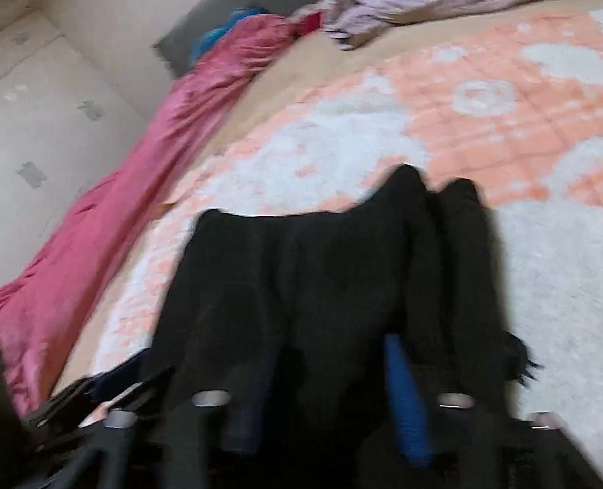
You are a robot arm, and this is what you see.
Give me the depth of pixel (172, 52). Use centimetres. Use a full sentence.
Pixel (172, 52) sits 180.9 cm from the camera.

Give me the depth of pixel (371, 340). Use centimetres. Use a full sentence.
Pixel (371, 340) sits 12.2 cm from the camera.

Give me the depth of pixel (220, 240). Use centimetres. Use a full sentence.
Pixel (220, 240) sits 22.7 cm from the camera.

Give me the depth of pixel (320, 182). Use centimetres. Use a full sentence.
Pixel (320, 182) sits 29.2 cm from the camera.

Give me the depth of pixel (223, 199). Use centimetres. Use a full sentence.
Pixel (223, 199) sits 41.6 cm from the camera.

